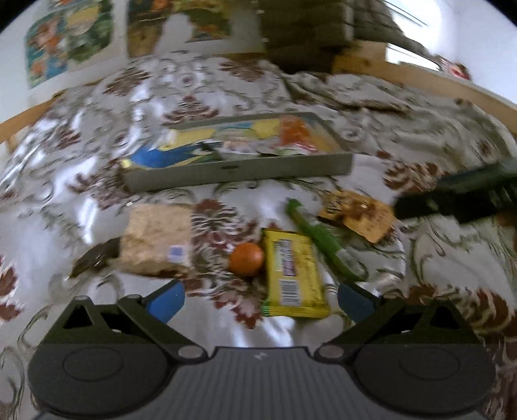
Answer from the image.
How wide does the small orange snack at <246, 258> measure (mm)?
About 34 millimeters.
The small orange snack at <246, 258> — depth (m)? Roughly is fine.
About 0.23 meters.
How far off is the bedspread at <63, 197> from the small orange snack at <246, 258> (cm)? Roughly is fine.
About 30 centimeters.
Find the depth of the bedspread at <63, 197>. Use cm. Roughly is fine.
About 27 centimeters.
